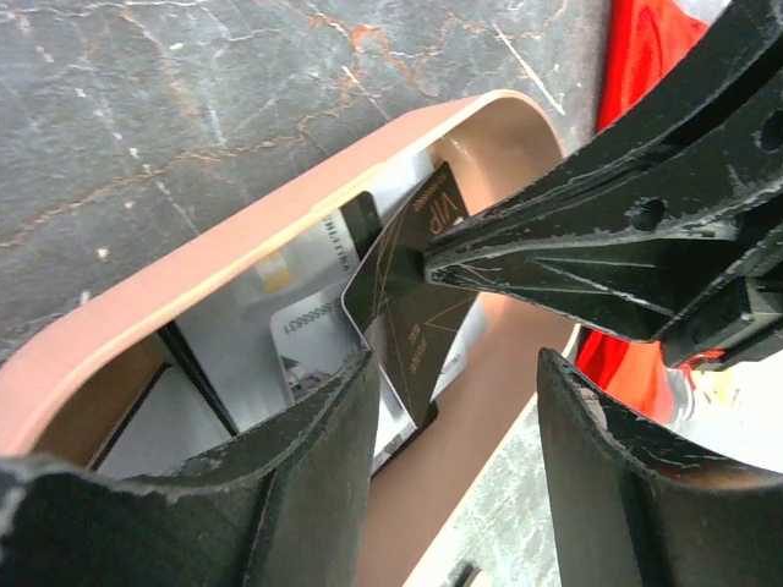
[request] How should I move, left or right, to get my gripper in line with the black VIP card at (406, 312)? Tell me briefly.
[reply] Left for the black VIP card at (406, 312).
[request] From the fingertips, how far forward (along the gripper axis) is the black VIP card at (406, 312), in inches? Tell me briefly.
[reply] Something like 1.0 inches.
